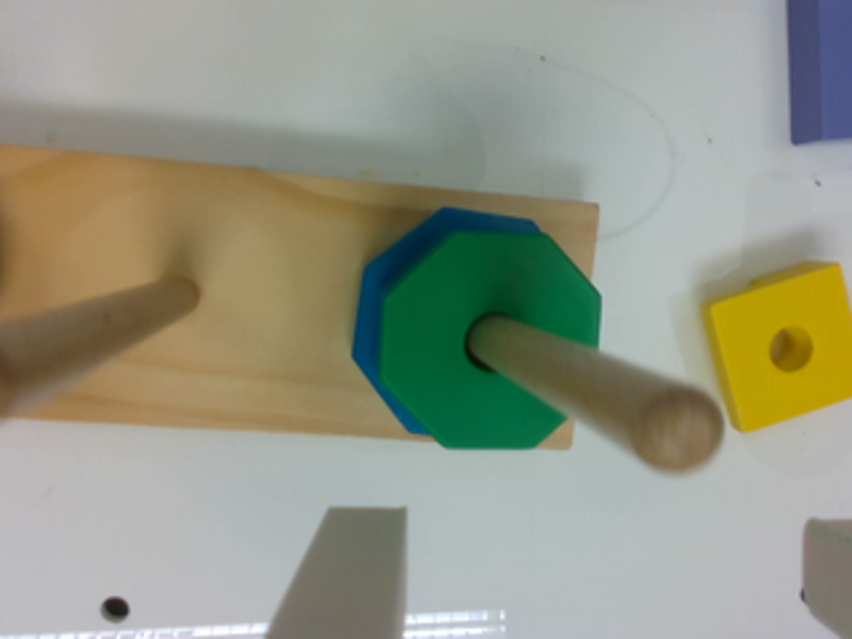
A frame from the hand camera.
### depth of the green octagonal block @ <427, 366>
Roughly 231 mm

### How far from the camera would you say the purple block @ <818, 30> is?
Roughly 302 mm

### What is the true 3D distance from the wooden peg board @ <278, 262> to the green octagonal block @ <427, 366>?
Roughly 82 mm

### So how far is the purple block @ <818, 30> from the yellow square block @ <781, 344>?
Roughly 117 mm

